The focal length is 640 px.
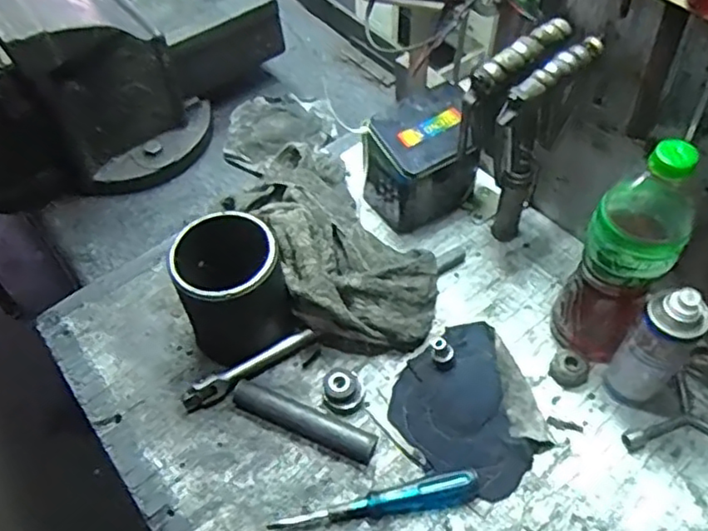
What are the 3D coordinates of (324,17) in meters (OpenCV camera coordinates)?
(-0.053, -0.449, 1.153)

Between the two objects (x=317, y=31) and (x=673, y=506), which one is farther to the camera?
(x=317, y=31)

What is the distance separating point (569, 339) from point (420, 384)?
166mm

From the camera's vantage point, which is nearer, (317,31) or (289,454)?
(289,454)

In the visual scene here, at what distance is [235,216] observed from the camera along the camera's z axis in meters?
0.683

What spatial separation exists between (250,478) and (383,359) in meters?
0.193

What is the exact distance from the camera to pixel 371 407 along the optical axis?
0.678 m

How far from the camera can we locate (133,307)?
0.764 m

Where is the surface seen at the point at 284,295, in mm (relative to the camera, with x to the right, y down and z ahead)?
(-79, 35, 723)

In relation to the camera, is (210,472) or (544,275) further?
(544,275)

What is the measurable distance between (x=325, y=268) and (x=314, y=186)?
0.129m

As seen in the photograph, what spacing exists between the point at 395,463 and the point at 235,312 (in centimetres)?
24.4

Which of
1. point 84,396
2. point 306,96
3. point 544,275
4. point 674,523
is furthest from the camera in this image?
point 306,96

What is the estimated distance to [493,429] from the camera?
2.135 ft

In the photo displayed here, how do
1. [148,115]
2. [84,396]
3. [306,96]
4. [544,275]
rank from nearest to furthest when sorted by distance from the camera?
[84,396] < [544,275] < [148,115] < [306,96]

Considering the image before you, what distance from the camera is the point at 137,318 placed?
2.476 ft

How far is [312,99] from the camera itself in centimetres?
105.2

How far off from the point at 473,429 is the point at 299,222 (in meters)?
0.297

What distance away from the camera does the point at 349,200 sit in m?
0.814

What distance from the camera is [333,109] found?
1.042 meters

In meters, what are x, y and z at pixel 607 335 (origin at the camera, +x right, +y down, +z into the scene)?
(0.261, 0.072, 0.672)

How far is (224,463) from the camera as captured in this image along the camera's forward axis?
0.650m

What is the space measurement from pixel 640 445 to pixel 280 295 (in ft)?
1.314
